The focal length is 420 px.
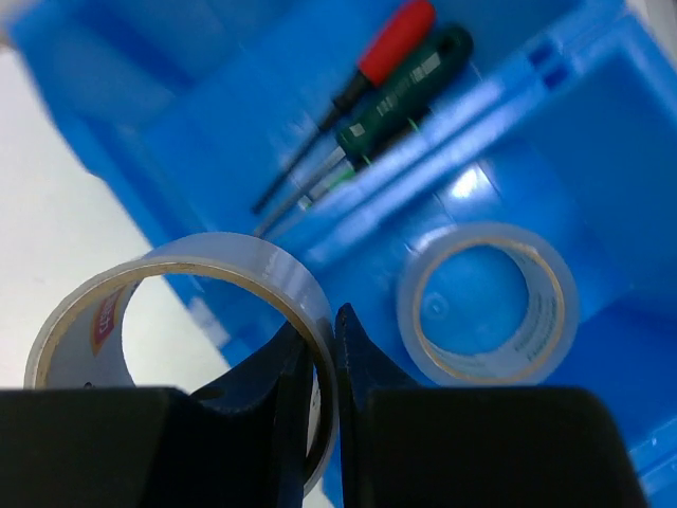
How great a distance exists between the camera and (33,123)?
285mm

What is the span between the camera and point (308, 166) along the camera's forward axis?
27.6 cm

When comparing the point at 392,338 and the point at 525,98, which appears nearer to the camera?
the point at 525,98

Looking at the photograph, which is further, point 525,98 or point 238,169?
point 238,169

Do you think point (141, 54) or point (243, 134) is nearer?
point (141, 54)

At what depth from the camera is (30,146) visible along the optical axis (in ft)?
0.94

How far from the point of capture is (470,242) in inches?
9.12

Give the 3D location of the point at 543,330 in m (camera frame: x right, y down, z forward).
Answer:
(0.118, 0.043, 0.242)

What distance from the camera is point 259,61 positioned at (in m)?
0.27

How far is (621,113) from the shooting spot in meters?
0.18

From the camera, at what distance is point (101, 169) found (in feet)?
0.77

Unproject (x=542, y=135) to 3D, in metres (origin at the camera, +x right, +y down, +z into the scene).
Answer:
(0.117, -0.070, 0.241)

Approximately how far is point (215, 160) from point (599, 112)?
22.2 cm

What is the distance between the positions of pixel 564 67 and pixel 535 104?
0.02m

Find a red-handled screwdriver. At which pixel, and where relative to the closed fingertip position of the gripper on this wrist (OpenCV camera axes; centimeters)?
(389, 44), offset (3.5, -14.7, 10.1)

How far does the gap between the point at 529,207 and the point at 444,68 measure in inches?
4.03

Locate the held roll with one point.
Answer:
(180, 306)

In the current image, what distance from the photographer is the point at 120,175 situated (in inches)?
9.24

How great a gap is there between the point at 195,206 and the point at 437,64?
0.18 meters
